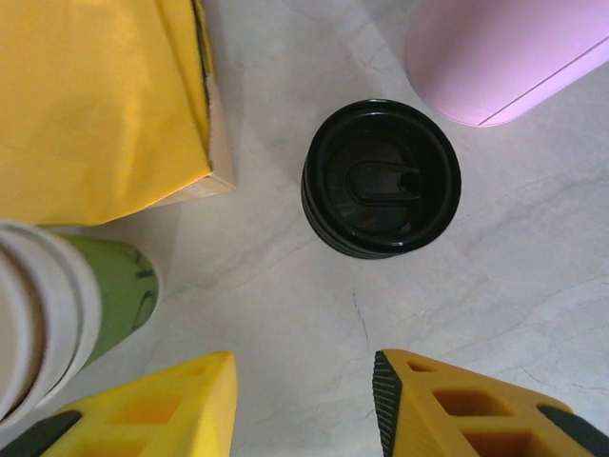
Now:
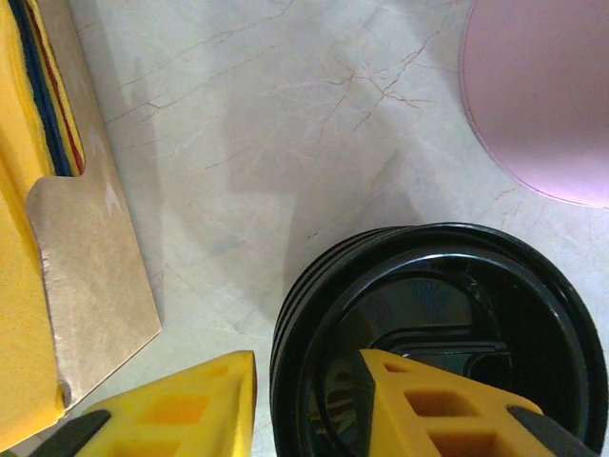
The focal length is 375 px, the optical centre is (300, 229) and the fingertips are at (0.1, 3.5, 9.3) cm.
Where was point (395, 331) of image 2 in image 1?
[363, 161]
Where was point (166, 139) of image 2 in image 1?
[249, 84]
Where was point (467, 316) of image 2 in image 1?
[400, 160]
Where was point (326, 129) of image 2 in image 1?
[335, 82]
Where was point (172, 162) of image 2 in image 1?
[252, 96]
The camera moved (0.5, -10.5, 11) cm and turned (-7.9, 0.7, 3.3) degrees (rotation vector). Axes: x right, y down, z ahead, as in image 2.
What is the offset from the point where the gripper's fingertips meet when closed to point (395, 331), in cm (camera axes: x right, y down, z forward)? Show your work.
Match in image 1: (363, 161)
Lens distortion: small
Without the rotation = (363, 161) rotated by (7.9, -0.7, -3.3) degrees = (355, 103)
Shift in y = 103 - 331 = -228 px
Pixels from centre = 103 - 229 = -126 px
Depth = (focal length * move down - pixels from centre * move ahead) / shift = (375 * (-10.5) - (-126) * 11) / (-228) = (-3937.5 - (-1386)) / (-228) = -2551.5 / (-228) = 11.2 cm
Right of the camera = (x - centre x) * depth / focal length = (395 - 300) * 11.2 / 375 = 2.8 cm
Down from the camera = (y - centre y) * depth / focal length = (331 - 229) * 11.2 / 375 = 3.0 cm
From the fingertips = (right, down, depth) - fingertips = (2.8, 3.0, 11.2) - (0.1, 3.5, 9.3) = (2.7, -0.5, 1.9) cm
Is that point where the fingertips would close? no
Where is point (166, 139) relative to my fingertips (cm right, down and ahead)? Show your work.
Match in image 1: (249, 84)
Lens distortion: small
Without the rotation = (249, 84) rotated by (7.9, -0.7, -3.3) degrees = (230, 24)
Shift in y = 24 - 139 = -115 px
Pixels from centre = 24 - 229 = -205 px
Depth = (focal length * move down - pixels from centre * move ahead) / shift = (375 * (-10.5) - (-205) * 11) / (-115) = (-3937.5 - (-2255)) / (-115) = -1682.5 / (-115) = 14.6 cm
Right of the camera = (x - centre x) * depth / focal length = (166 - 300) * 14.6 / 375 = -5.2 cm
Down from the camera = (y - centre y) * depth / focal length = (139 - 229) * 14.6 / 375 = -3.5 cm
From the fingertips = (right, down, depth) - fingertips = (-5.2, -3.5, 14.6) - (0.1, 3.5, 9.3) = (-5.3, -7.0, 5.3) cm
Is that point where the fingertips would close? no
